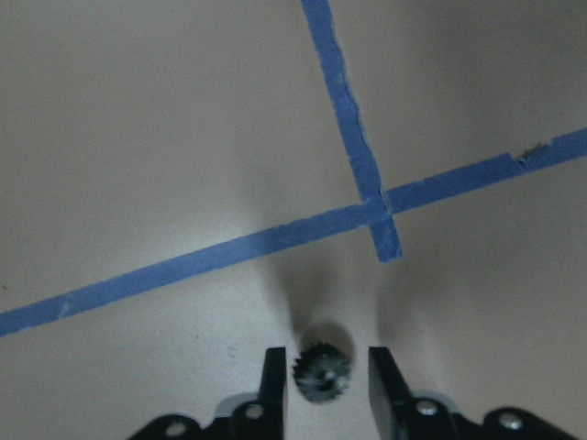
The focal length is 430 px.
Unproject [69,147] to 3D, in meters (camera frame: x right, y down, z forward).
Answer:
(-0.095, -0.031, 0.179)

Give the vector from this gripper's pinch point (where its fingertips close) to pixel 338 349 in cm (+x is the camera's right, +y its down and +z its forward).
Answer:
(0.6, -0.4, 1.7)

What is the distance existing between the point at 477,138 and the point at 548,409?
114 millimetres

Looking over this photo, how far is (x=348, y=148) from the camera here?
0.170m

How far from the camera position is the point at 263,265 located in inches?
6.95

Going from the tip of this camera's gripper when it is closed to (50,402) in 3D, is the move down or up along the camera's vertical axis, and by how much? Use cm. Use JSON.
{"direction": "down", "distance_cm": 2.4}

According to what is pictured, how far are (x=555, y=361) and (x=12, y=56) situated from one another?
0.256m

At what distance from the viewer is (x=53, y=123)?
0.585 ft

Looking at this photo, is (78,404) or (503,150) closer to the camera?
(503,150)

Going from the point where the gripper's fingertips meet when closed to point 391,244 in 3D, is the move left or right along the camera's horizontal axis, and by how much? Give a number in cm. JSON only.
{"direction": "right", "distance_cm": 2.7}

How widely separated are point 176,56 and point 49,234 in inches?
3.67

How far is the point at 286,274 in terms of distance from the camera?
0.578 feet

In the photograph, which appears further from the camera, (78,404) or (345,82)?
(78,404)

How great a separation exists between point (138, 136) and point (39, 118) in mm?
43

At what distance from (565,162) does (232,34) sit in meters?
0.139

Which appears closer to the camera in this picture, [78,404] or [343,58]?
[343,58]

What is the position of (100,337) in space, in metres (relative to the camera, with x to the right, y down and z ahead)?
(-0.085, 0.051, 0.185)

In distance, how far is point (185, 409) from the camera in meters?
0.185

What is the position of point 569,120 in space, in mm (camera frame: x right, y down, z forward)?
(104, -38, 162)

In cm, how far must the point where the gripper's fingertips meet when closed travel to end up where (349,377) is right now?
2.2

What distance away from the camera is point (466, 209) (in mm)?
168

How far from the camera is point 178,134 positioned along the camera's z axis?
0.572 ft

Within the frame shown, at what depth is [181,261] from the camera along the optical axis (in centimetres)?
17.9

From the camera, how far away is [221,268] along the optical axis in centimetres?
17.8

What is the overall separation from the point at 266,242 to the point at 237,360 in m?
0.052
